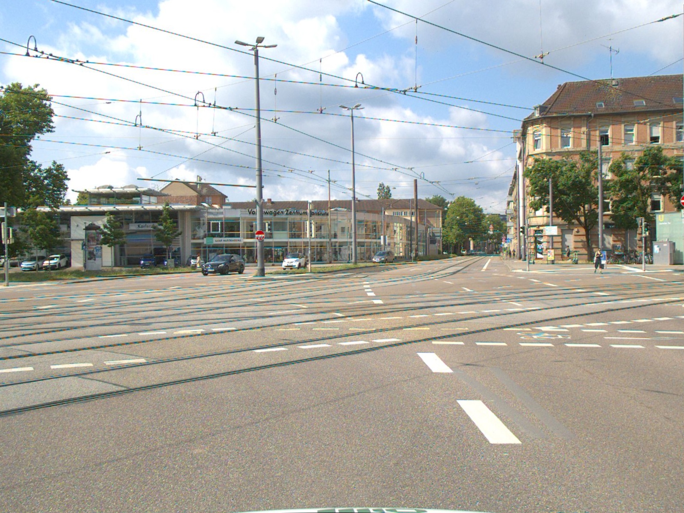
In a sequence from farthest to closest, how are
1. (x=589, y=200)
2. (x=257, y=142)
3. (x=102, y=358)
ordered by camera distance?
(x=589, y=200), (x=257, y=142), (x=102, y=358)

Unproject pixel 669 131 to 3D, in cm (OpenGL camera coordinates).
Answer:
(3528, 1283, -7472)

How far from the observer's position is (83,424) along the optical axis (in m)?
5.94

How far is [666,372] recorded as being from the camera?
8.44m

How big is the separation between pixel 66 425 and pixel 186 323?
8.48 metres

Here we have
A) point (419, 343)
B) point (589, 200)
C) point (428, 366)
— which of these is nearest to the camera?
point (428, 366)

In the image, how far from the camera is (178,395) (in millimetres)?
7142

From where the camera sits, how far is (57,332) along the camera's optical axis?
13.4m

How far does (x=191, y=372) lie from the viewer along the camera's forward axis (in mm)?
8365

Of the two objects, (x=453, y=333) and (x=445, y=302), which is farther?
(x=445, y=302)

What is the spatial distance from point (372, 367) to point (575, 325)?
5.98 metres

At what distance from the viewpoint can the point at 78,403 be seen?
6.77 m

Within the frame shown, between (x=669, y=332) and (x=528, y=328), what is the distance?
7.90 ft

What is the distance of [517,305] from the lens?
17.7 metres

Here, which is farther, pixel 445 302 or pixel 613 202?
pixel 613 202

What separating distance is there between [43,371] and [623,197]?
6980 cm

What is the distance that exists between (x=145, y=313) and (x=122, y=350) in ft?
21.3

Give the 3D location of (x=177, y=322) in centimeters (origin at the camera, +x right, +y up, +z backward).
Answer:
(-351, -135, -1467)

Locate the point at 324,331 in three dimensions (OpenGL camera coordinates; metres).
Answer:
(-0.33, -1.30, -12.58)

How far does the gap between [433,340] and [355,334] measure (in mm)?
1454

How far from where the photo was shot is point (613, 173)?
71.1 metres

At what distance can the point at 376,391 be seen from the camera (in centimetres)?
727
